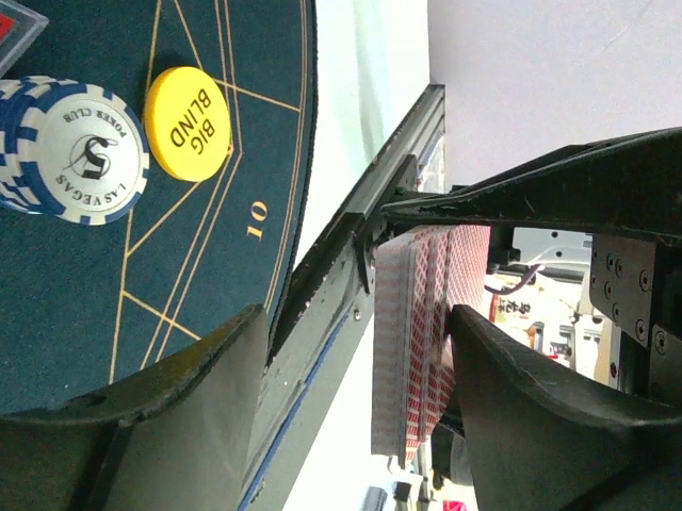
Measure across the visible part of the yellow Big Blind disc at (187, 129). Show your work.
Real span ≈ 4.9 cm
Edge pixels: (187, 67), (187, 180)
Span in pixels = 180 − 67 = 113 px
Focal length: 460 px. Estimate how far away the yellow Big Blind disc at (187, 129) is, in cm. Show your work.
Depth = focal length × real span / span in pixels = 460 × 4.9 / 113 = 19.9 cm
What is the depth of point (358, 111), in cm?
42.0
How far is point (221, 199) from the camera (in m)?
0.240
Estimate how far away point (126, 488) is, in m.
0.061
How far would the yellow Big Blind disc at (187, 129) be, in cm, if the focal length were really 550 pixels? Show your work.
Depth = focal length × real span / span in pixels = 550 × 4.9 / 113 = 23.8 cm
